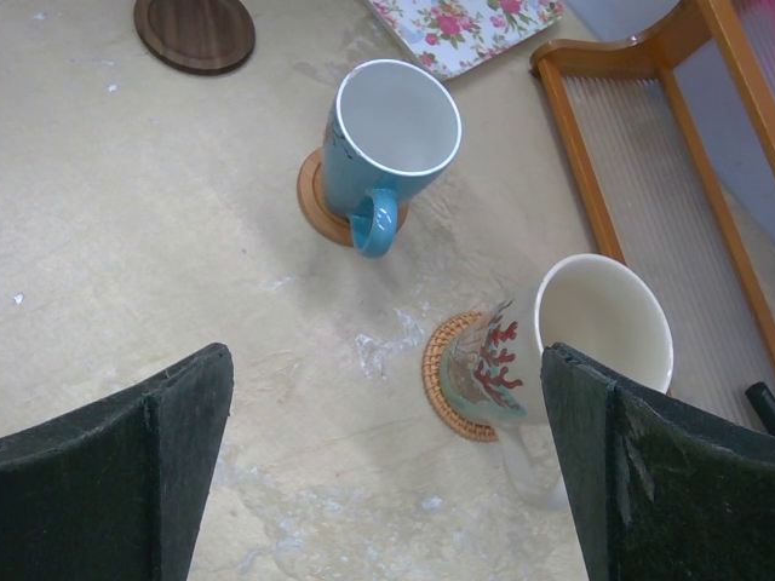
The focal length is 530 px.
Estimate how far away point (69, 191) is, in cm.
34.6
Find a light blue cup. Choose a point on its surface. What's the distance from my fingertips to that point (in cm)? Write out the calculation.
Where the fingertips would meet: at (386, 353), depth ≈ 15.0 cm
Light blue cup: at (391, 144), depth ≈ 36.8 cm
Ahead = object depth - fingertip depth = 36.8 - 15.0 = 21.8 cm
Right of the fingertips ≈ 0.1 cm
Down from the fingertips ≈ -12.4 cm
Total distance = √(ahead² + right² + down²) = √(21.8² + 0.1² + (-12.4)²) = 25.1 cm
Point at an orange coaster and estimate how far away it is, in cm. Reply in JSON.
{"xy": [331, 224], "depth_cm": 39.8}
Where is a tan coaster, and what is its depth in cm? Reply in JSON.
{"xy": [474, 430], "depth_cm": 39.2}
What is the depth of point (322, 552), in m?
0.335
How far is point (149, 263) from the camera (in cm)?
35.0
